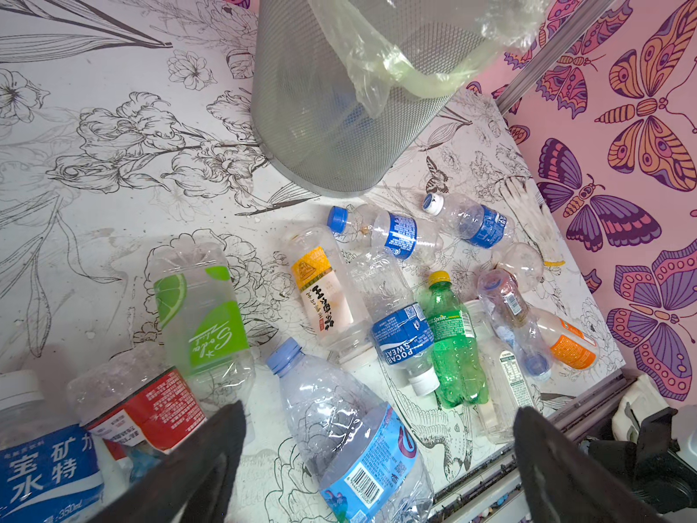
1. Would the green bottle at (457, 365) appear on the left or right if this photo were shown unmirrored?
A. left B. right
B.
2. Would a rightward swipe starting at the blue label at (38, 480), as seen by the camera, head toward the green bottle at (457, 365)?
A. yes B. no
A.
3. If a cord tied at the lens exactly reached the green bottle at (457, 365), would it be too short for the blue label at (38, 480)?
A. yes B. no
B.
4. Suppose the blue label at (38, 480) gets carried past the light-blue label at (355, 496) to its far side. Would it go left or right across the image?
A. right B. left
A.
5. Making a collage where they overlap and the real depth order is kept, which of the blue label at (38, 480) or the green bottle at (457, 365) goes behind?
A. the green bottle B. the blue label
A.
